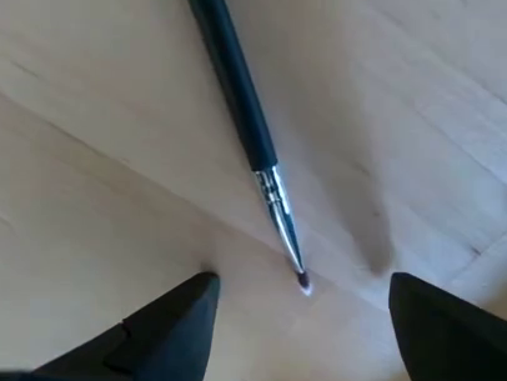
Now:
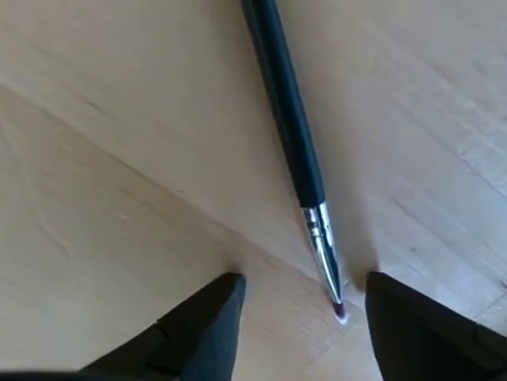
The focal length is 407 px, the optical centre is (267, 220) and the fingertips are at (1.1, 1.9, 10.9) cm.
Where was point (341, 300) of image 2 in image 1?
[304, 269]
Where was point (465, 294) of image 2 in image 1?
[434, 260]
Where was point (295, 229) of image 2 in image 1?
[255, 199]
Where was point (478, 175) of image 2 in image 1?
[441, 132]
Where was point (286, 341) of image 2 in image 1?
[253, 315]
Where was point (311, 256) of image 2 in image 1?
[271, 226]
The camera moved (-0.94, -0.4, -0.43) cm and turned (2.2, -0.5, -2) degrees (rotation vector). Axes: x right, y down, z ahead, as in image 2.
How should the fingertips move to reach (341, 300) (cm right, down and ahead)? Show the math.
Match in image 1: (304, 269)
Lens distortion: small
Without the rotation = (304, 269) rotated by (-2.2, 0.5, 2) degrees = (306, 286)
Disparity in x = 306 - 341 = -35 px
Pixels from centre = 306 - 267 = 39 px
Depth = (focal length · move right - pixels from centre · move ahead) / disparity = (407 · (-0.94) - 39 · (-0.43)) / (-35) = (-382.58 - (-16.77)) / (-35) = -365.81 / (-35) = 10.5 cm
Right of the camera = (x - centre x) · depth / focal length = (341 - 267) · 10.5 / 407 = 1.9 cm
Down from the camera = (y - centre y) · depth / focal length = (300 - 220) · 10.5 / 407 = 2.1 cm
Offset = (right, down, depth) - fingertips = (1.9, 2.1, 10.5) - (1.1, 1.9, 10.9) = (0.8, 0.2, -0.4) cm
Is that point where the fingertips would close? yes
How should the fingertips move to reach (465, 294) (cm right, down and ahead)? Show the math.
Match in image 1: (434, 260)
Lens distortion: small
Without the rotation = (434, 260) rotated by (-2.2, 0.5, 2) degrees = (437, 282)
Disparity in x = 437 - 465 = -28 px
Pixels from centre = 437 - 267 = 170 px
Depth = (focal length · move right - pixels from centre · move ahead) / disparity = (407 · (-0.94) - 170 · (-0.43)) / (-28) = (-382.58 - (-73.1)) / (-28) = -309.48 / (-28) = 11.1 cm
Right of the camera = (x - centre x) · depth / focal length = (465 - 267) · 11.1 / 407 = 5.4 cm
Down from the camera = (y - centre y) · depth / focal length = (294 - 220) · 11.1 / 407 = 2.0 cm
Offset = (right, down, depth) - fingertips = (5.4, 2.0, 11.1) - (1.1, 1.9, 10.9) = (4.3, 0.1, 0.2) cm
Is that point where the fingertips would close? maybe
